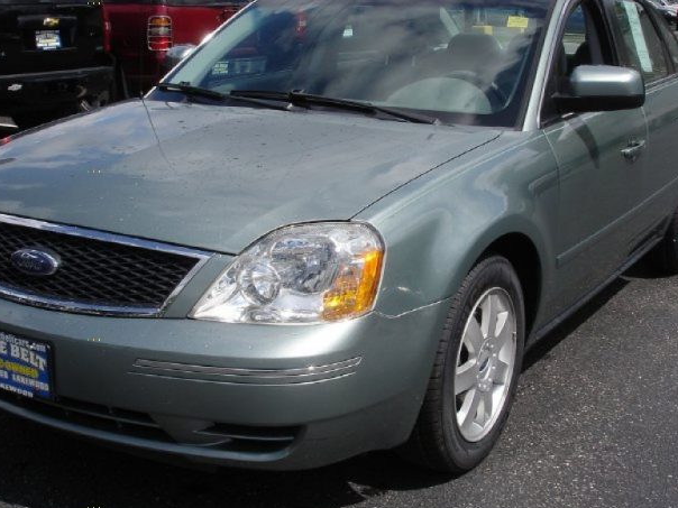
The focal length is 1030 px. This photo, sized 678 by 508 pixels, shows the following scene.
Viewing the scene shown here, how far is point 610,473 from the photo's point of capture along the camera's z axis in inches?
133

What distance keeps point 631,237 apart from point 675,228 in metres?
1.01

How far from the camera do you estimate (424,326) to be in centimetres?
289

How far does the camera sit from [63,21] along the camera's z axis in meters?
9.12

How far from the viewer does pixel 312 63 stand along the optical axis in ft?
13.5

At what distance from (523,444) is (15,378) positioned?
1.75 metres

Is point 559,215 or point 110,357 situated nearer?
point 110,357

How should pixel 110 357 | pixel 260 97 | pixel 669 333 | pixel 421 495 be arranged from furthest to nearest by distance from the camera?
pixel 669 333 > pixel 260 97 > pixel 421 495 > pixel 110 357

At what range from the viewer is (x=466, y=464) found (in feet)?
10.8

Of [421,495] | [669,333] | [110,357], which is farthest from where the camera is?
[669,333]

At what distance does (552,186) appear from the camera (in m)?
3.65

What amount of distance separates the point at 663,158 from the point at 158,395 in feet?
10.3

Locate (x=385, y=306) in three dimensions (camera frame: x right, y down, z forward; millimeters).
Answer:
(126, 143, 2775)

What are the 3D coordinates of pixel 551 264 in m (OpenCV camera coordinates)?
(0.76, 0.04, 3.67)

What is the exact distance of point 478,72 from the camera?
153 inches

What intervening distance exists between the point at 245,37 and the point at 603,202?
65.6 inches

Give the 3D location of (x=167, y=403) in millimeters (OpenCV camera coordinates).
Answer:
(-448, 391, 2663)

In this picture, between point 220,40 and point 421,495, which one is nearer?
point 421,495

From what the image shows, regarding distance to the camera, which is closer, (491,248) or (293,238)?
(293,238)

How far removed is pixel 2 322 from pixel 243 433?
0.75 metres

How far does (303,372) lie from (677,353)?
2.50m

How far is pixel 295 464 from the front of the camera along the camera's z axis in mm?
2770

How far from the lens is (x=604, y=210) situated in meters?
4.16
